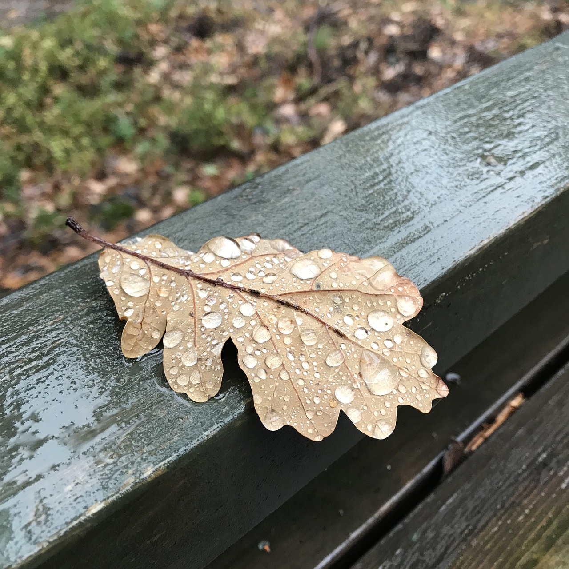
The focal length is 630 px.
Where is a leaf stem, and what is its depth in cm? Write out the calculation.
Location: (193, 274)
Edge pixels: (65, 224), (345, 335)
Size in the image = √((345 − 65)² + (335 − 224)²) = 301 px
Actual size ≈ 8.0 cm
Distance = focal length × actual size ÷ size in the image = 630 × 8.0 ÷ 301 = 16.7 cm
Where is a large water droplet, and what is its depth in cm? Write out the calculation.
Location: (377, 374)
Edge pixels: (362, 352), (390, 391)
Size in the image = √((390 − 362)² + (391 − 352)²) = 48 px
Actual size ≈ 1.1 cm
Distance = focal length × actual size ÷ size in the image = 630 × 1.1 ÷ 48 = 14.4 cm
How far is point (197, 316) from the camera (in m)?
0.16
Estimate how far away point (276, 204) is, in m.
0.20
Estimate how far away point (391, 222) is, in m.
0.19
